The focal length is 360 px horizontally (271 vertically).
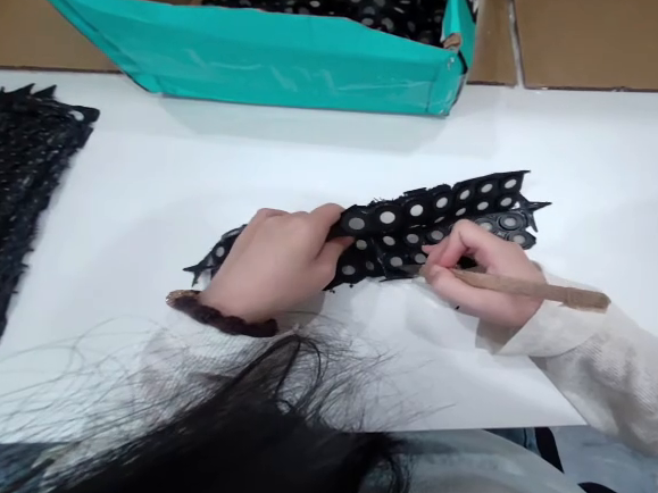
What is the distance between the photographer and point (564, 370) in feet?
0.688

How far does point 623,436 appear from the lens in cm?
19.7

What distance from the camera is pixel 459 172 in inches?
12.58

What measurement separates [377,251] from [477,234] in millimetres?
86

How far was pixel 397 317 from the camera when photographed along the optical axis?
0.276 meters

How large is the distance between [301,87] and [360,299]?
0.246m

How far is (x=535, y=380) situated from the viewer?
0.230 metres

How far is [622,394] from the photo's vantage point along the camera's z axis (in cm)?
18.7

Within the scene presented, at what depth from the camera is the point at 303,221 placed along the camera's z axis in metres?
0.236

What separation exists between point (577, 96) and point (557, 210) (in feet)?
0.573

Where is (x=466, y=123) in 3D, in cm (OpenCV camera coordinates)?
(13.3, -16.0, 34.0)

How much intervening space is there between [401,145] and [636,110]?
0.820ft

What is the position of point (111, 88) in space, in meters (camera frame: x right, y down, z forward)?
(-0.196, -0.197, 0.427)

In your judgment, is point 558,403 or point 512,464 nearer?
point 558,403

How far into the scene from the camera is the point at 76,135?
402 mm

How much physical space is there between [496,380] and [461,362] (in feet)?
0.103

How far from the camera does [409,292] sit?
0.282 m

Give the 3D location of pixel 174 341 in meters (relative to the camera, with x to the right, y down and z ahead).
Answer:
(-0.082, 0.071, 0.223)

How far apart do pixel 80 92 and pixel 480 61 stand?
39.0cm
